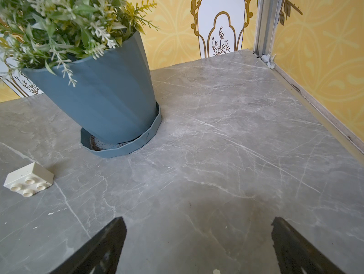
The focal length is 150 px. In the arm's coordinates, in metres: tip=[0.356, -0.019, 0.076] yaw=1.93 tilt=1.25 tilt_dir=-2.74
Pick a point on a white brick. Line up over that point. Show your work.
White brick: at (29, 181)
Where the gripper would land: (205, 253)
Error right in the picture ≈ -0.229 m
Error up in the picture ≈ 0.074 m
Picture right, in the arm's axes = (cos(yaw), sin(yaw)) = (cos(1.93), sin(1.93)) = (-0.352, 0.936)
Picture up, in the arm's axes = (-sin(yaw), cos(yaw)) = (-0.936, -0.352)
Move = error right × picture right + error up × picture up = -0.229 × (-0.352, 0.936) + 0.074 × (-0.936, -0.352) = (0.011, -0.240) m
Goal = tip + move = (0.356, -0.019) + (0.011, -0.240) = (0.367, -0.259) m
Distance to move = √(0.011² + (-0.240)²) = 0.240 m
Lined up to begin with (within 0.02 m)? 0.240 ≥ 0.02, so no
